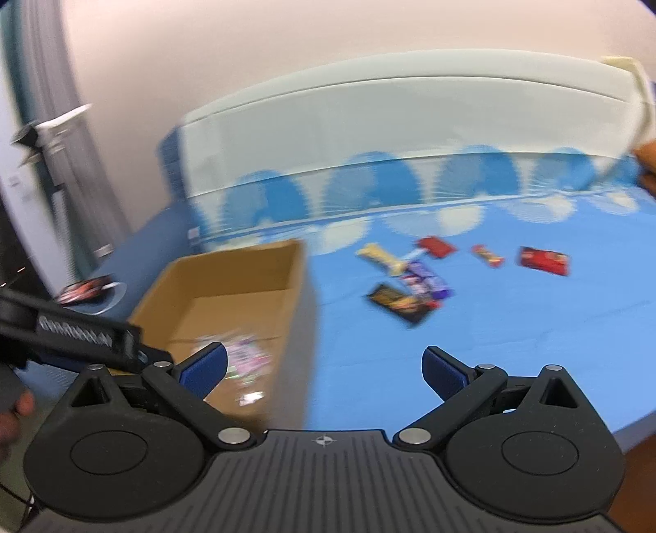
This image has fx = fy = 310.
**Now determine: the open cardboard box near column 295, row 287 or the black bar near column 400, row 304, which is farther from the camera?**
the black bar

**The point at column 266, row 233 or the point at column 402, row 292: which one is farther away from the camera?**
the point at column 266, row 233

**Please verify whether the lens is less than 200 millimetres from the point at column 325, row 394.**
no

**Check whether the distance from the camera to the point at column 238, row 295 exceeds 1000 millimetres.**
no

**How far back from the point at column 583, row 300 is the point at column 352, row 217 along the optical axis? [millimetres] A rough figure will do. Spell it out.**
four hundred six millimetres

